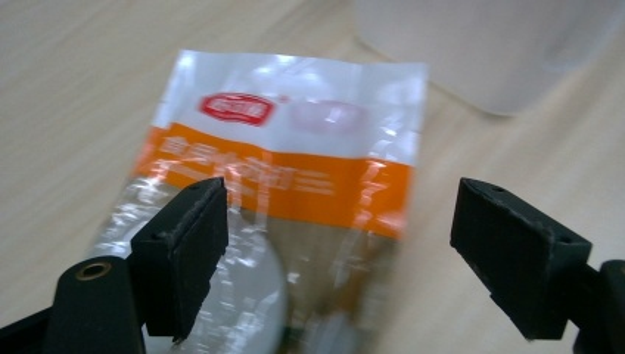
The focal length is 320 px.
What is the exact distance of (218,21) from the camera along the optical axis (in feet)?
0.84

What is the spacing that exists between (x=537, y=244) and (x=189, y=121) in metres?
0.17

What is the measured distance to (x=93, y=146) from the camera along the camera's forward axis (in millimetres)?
214

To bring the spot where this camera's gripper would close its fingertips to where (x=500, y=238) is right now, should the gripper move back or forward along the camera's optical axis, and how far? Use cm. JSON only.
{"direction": "back", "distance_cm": 3.6}

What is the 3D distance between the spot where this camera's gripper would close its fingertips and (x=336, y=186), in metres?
0.05

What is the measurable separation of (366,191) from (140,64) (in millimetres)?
204

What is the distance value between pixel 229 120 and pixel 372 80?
83 mm

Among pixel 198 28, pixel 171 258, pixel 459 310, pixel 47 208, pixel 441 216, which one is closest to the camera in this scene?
pixel 171 258

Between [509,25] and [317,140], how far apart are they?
10.3 centimetres

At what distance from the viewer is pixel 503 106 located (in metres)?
0.19

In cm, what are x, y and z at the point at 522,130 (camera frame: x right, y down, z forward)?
(12.9, -2.9, 19.5)

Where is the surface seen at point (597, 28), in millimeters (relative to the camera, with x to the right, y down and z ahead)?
(143, -74, 160)

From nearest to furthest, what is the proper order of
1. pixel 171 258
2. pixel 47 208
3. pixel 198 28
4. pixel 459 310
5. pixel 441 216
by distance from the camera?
pixel 171 258
pixel 459 310
pixel 441 216
pixel 47 208
pixel 198 28

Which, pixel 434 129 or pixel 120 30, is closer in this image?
pixel 434 129

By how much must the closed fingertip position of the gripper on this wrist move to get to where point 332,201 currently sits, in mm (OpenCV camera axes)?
(0, 4, 44)

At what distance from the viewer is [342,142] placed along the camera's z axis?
169 millimetres

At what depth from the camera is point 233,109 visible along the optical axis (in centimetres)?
18.5

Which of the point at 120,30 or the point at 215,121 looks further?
the point at 120,30

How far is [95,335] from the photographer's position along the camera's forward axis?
0.151 ft

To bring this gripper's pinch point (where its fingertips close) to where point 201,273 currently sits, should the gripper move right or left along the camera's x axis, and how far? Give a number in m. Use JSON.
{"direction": "left", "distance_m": 0.036}

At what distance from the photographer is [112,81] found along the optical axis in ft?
0.78

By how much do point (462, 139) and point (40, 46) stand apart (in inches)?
13.11

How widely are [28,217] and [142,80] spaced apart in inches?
4.55

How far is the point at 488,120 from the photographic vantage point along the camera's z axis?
20.0 centimetres

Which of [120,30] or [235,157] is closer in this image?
[235,157]

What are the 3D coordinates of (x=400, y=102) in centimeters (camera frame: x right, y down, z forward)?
(4.6, -3.9, 16.7)

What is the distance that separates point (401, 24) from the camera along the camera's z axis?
18.8cm
